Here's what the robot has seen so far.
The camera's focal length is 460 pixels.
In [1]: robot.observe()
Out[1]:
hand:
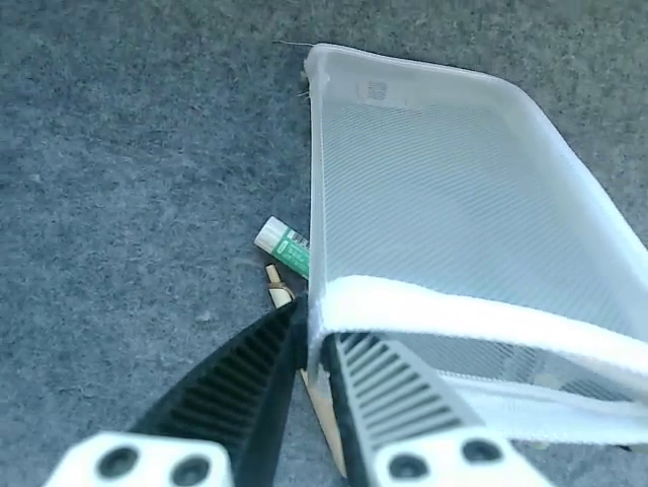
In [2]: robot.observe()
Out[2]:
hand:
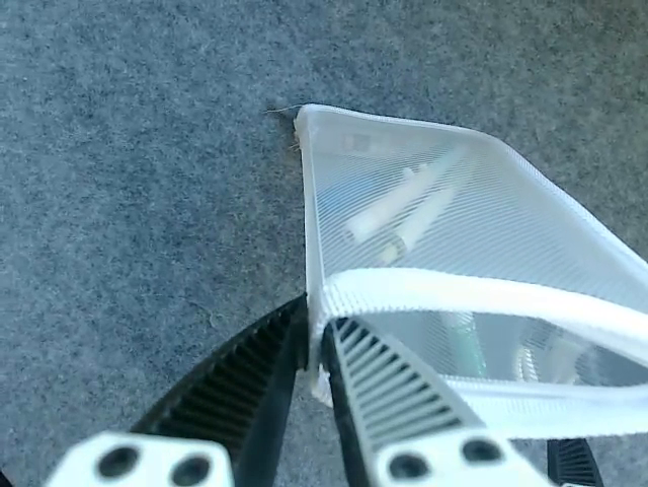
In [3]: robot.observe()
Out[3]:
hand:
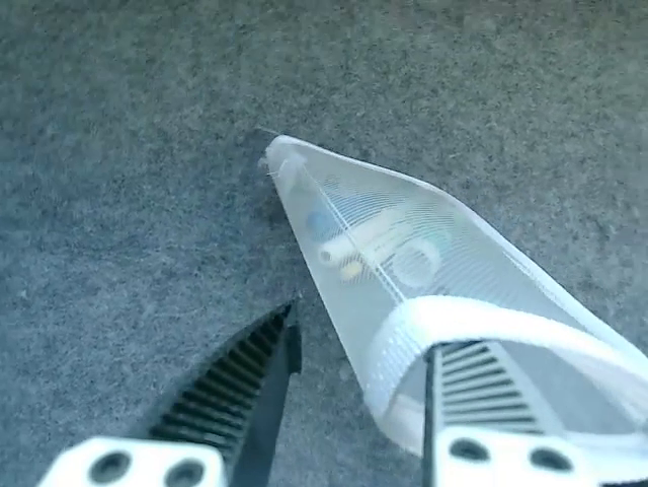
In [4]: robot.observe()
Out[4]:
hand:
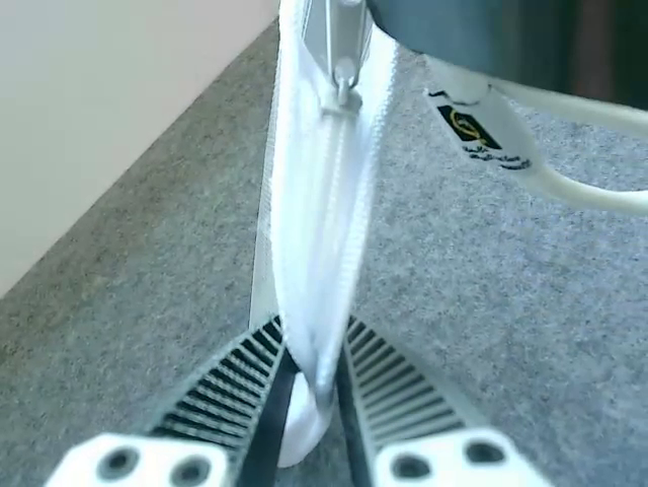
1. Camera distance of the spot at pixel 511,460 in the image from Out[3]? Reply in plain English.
Around 0.069 metres.
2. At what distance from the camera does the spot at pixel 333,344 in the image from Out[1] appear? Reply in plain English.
About 0.115 metres from the camera.
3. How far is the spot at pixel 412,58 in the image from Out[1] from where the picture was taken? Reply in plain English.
Roughly 0.285 metres from the viewpoint.
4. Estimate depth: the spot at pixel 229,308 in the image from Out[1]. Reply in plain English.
That's 0.287 metres.
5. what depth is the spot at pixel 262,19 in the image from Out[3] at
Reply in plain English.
That's 0.348 metres.
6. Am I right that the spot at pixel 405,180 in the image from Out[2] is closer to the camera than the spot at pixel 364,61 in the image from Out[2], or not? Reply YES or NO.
YES.
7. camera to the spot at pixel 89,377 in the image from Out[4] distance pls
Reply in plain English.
It's roughly 0.334 metres from the lens.
